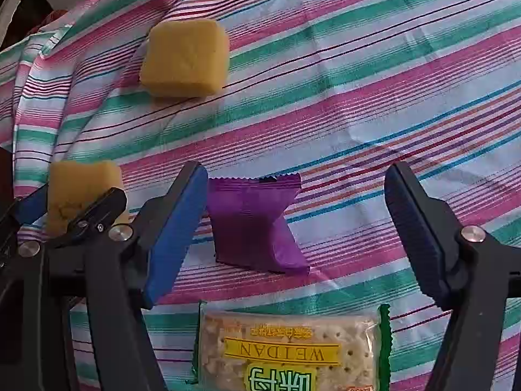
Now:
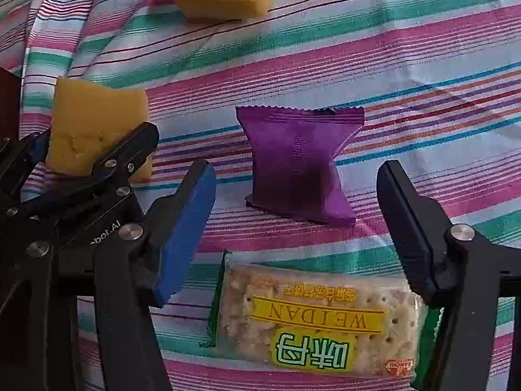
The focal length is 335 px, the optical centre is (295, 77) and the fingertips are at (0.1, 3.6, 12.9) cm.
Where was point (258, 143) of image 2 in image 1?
[214, 210]
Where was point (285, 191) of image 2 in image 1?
[244, 248]
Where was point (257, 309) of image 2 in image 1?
[230, 348]
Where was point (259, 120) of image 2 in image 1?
[215, 190]
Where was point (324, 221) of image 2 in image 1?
[282, 271]
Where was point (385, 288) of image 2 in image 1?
[338, 325]
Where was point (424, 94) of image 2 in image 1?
[364, 152]
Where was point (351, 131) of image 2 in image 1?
[294, 194]
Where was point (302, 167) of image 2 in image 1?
[251, 228]
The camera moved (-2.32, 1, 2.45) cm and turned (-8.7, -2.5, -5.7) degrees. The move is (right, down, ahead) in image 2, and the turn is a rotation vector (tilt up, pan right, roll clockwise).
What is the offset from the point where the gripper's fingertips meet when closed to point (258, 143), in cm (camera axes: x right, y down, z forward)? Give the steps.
Match in image 1: (214, 210)
Lens distortion: too large to triangulate
Estimated depth ≈ 14.1 cm
Right of the camera = (x - centre x) · depth / focal length = (258 - 295) · 14.1 / 335 = -1.6 cm
Down from the camera = (y - centre y) · depth / focal length = (143 - 77) · 14.1 / 335 = 2.8 cm
From the fingertips = (right, down, depth) - fingertips = (-1.6, 2.8, 14.1) - (0.1, 3.6, 12.9) = (-1.7, -0.8, 1.2) cm
Would the fingertips close on that exact spot? maybe
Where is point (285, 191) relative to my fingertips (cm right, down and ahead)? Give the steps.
Match in image 1: (244, 248)
Lens distortion: too large to triangulate
Estimated depth ≈ 13.8 cm
Right of the camera ≈ -0.4 cm
Down from the camera ≈ 4.9 cm
From the fingertips = (right, down, depth) - fingertips = (-0.4, 4.9, 13.8) - (0.1, 3.6, 12.9) = (-0.5, 1.3, 0.9) cm
Would the fingertips close on that exact spot? maybe
